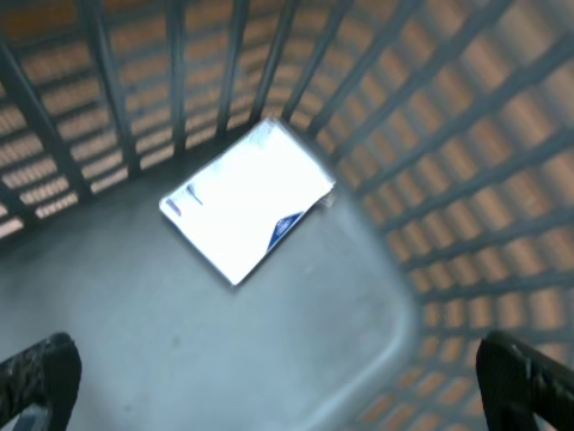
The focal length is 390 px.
The camera's distance to the spot at pixel <444, 229> is greater than its distance to the spot at pixel <502, 210> by 41 millimetres.
Checking the spot at pixel <549, 36> against the spot at pixel <531, 206>, the farther from the camera turns out to be the spot at pixel <531, 206>.
The distance between the lens and the spot at pixel <398, 230> is 299 millimetres.
The camera is separated from the spot at pixel <31, 120> by 175 millimetres.
